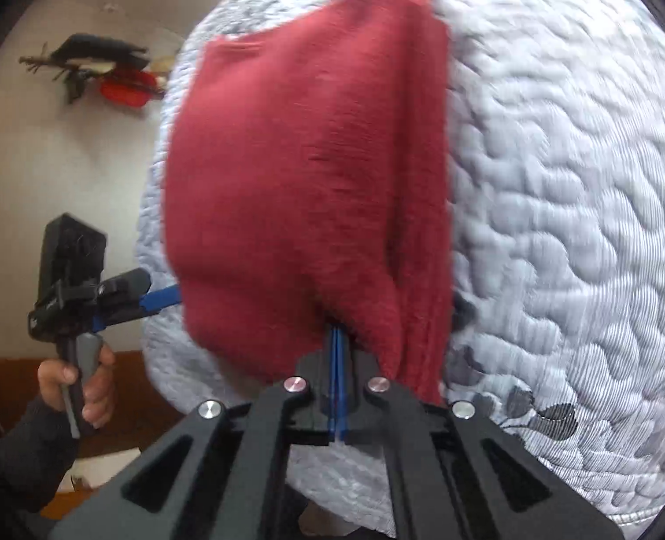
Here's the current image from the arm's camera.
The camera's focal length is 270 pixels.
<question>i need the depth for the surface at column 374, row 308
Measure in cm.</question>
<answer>11.5 cm or so.</answer>
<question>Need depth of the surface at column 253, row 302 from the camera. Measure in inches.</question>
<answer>About 5.8 in from the camera.</answer>
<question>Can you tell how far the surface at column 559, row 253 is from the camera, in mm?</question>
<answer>Its depth is about 87 mm.</answer>
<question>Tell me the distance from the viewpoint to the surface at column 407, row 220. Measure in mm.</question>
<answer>I'd estimate 117 mm.</answer>
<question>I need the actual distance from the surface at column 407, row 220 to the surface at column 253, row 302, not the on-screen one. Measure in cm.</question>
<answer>Roughly 9.3 cm in a straight line.</answer>
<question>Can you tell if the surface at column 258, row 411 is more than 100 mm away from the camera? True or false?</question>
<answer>false</answer>
